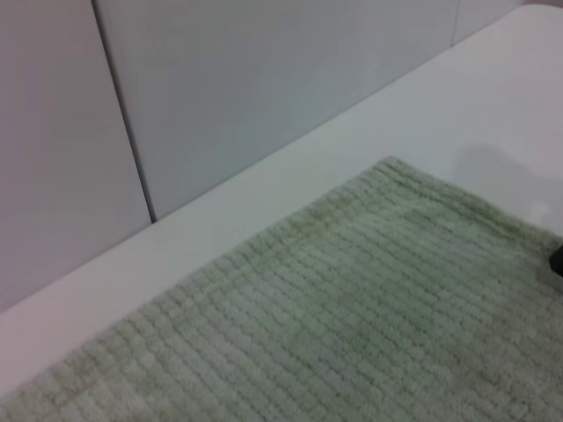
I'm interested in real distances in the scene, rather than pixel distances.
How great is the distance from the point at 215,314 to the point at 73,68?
6.37 inches

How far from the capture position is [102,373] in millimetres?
290

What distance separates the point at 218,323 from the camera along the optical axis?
31.3cm

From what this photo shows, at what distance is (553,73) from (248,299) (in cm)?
40.3

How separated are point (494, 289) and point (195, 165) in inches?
8.70

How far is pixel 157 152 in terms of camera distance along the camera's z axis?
1.212 ft

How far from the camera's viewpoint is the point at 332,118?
0.492 m

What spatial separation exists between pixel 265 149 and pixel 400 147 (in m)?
0.114

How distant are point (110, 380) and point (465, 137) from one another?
0.338 metres

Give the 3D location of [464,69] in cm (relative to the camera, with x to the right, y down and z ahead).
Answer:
(19.2, -14.6, 54.9)

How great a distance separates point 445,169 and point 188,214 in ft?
0.668

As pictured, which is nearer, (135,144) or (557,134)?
(135,144)

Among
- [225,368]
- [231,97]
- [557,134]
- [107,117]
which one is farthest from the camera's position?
[557,134]

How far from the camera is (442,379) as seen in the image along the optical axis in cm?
28.3

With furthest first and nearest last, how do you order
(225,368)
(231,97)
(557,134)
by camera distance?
(557,134) → (231,97) → (225,368)

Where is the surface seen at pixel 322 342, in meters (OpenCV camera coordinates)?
(0.026, 0.073, 0.302)

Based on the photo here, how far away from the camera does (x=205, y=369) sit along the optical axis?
0.955ft

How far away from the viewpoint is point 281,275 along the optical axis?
13.38 inches

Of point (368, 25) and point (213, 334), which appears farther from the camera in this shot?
point (368, 25)

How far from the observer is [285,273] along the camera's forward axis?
34.1cm

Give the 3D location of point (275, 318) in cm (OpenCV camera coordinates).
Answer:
(0.0, 6.2, 31.5)

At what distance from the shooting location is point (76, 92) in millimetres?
310
